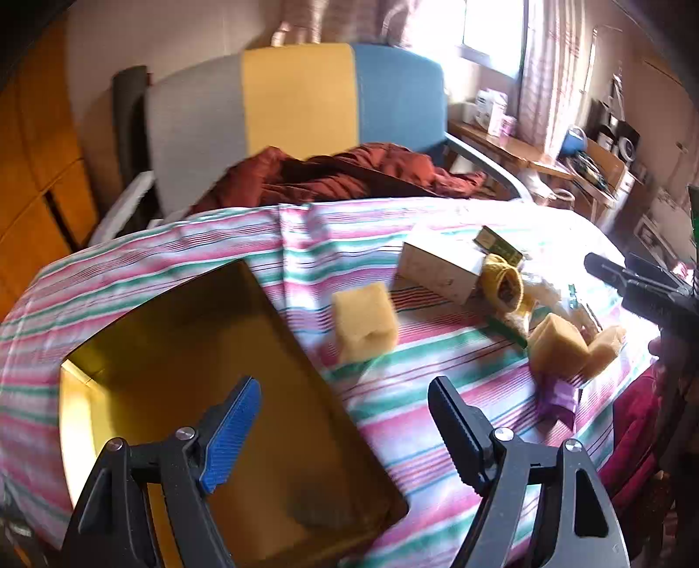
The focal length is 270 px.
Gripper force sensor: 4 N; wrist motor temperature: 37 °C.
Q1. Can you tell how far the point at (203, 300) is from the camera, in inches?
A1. 10.7 inches or so.

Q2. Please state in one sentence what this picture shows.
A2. The picture shows robotic grippers above a table covered with a cloth, on which there are an open gold-coloured box and a collection of small items.

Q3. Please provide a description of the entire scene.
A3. A table in an indoor room holds an open golden container, a pale yellow block and a cluster of assorted small objects, with dark gripper jaws visible in the foreground. Behind the table is a seat with a grey, yellow and blue backrest, and a dark red fabric lies in front of it. A bright window with curtains and a wooden desk bearing various items can be seen in the background.

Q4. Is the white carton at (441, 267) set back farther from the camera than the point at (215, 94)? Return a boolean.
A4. false

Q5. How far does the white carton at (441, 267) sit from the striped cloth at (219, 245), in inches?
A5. I'd say 12.3 inches.

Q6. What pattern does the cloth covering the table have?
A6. The cloth has stripes in pink, green, white and other colours.

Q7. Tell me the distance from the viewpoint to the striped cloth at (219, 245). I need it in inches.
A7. Maybe 14.4 inches.

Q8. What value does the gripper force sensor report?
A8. The gripper force sensor reports 4 N.

